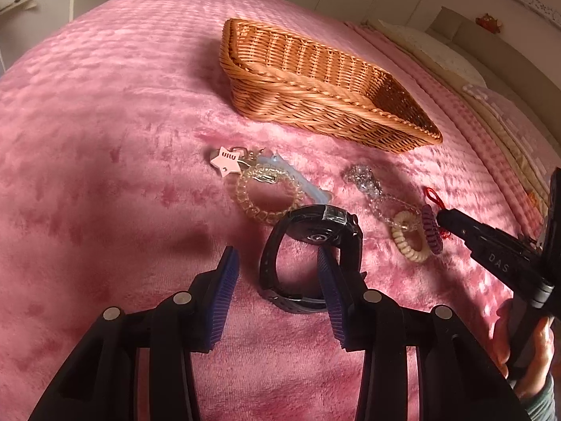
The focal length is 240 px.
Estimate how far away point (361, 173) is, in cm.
24.0
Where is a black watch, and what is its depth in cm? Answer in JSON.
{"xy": [318, 224], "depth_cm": 13.9}
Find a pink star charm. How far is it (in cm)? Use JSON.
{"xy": [226, 162], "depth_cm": 17.7}
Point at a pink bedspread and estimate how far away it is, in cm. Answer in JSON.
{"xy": [96, 201], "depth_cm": 12.7}
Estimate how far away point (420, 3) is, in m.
1.600
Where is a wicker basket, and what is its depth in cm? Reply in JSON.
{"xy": [327, 104], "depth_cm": 20.0}
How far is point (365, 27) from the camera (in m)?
1.310
